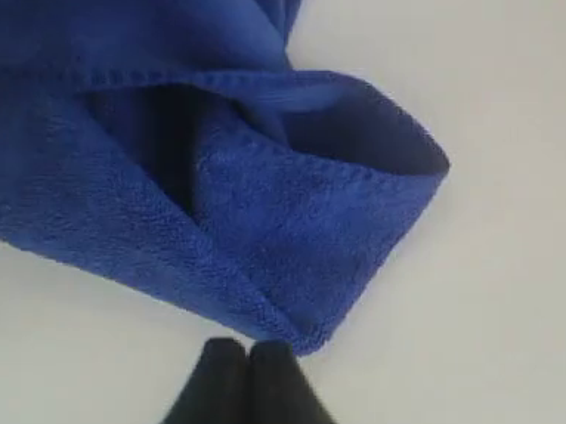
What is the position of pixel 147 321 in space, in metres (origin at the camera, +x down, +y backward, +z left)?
(0.037, -0.241, 0.045)

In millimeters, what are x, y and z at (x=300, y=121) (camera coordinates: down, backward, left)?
(-30, -240, -6)

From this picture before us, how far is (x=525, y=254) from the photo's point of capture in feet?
0.829

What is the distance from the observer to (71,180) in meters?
0.202

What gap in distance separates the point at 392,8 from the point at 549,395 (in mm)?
142

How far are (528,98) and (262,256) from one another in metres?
0.111

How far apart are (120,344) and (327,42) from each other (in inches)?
5.01

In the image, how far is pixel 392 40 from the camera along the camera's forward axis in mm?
262

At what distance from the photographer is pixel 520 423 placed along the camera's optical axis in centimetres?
24.3

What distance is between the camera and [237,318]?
0.731ft

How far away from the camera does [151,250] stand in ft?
0.683

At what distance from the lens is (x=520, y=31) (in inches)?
10.46

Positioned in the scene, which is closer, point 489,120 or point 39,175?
point 39,175

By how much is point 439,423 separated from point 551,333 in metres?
0.048

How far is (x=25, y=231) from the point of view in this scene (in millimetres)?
206

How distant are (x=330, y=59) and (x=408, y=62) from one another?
0.028m

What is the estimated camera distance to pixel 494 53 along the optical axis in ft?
0.865

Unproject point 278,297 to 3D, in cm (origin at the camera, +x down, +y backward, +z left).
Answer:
(2.7, -23.2, 0.1)

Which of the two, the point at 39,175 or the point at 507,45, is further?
the point at 507,45

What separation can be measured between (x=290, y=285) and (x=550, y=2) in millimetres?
140
